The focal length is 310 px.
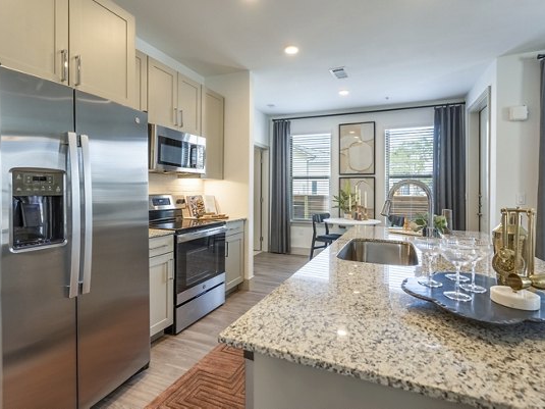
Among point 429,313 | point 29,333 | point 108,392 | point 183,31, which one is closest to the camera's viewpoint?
point 429,313

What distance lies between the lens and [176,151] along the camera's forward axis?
3006 millimetres

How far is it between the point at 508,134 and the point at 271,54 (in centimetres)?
269

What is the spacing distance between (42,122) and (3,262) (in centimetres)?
63

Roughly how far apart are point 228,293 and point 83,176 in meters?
2.47

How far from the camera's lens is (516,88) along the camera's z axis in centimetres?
325

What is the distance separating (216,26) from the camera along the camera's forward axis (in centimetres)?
275

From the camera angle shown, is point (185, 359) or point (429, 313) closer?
point (429, 313)

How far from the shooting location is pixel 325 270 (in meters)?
1.32

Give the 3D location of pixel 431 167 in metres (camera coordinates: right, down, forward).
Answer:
(2.65, -0.61, 5.11)

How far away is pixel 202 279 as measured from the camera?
116 inches

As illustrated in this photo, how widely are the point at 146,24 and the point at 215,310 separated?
278cm

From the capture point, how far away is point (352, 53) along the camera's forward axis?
10.8 ft

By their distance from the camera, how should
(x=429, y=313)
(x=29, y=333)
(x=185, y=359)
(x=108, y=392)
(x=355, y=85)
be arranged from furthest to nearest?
(x=355, y=85)
(x=185, y=359)
(x=108, y=392)
(x=29, y=333)
(x=429, y=313)

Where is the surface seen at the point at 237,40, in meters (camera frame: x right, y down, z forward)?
(-0.34, -1.60, 3.01)

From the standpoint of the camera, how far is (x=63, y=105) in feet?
4.92

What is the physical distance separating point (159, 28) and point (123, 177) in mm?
1738

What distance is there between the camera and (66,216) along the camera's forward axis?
1.50 meters

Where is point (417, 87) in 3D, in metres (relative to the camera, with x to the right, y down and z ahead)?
(2.06, -1.67, 4.36)

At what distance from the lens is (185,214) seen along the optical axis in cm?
359

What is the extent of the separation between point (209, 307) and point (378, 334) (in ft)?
8.50

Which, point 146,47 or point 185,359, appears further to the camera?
point 146,47

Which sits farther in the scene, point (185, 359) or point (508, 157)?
point (508, 157)
